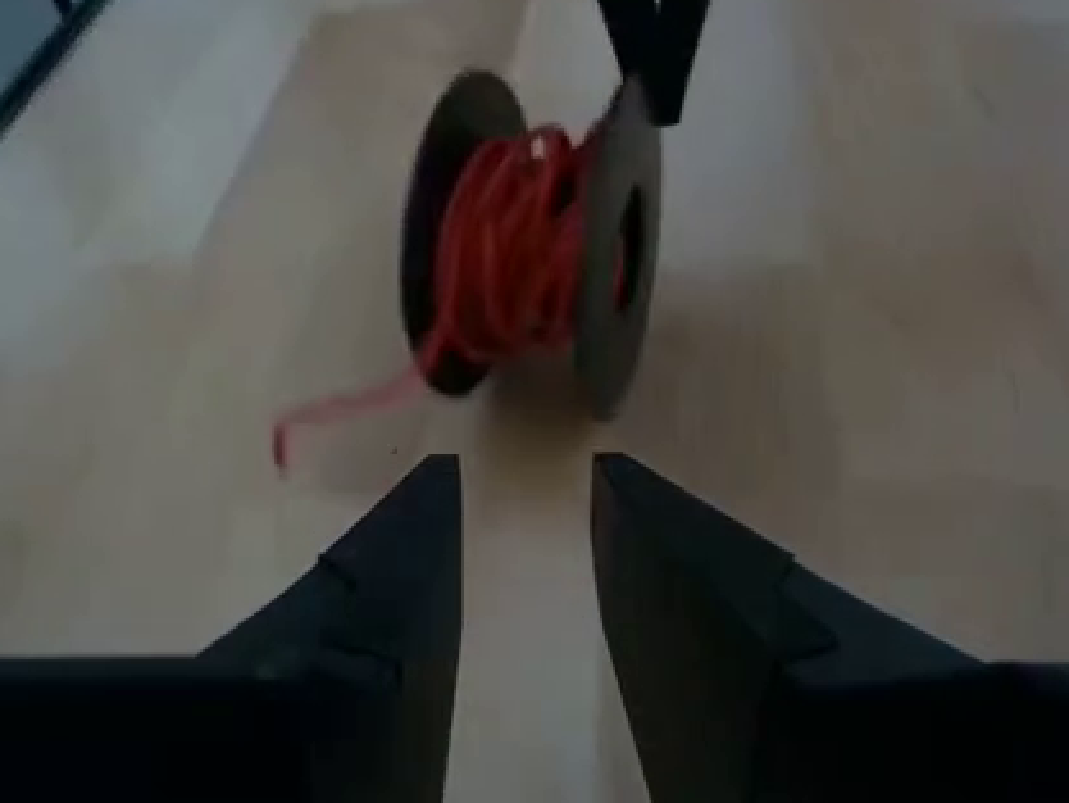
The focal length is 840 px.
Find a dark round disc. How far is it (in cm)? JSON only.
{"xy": [624, 170], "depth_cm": 15.4}
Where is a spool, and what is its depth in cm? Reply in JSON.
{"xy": [611, 311], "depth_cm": 16.2}
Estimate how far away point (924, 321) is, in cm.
17.7
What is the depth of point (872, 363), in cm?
17.4
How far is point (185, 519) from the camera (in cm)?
18.9
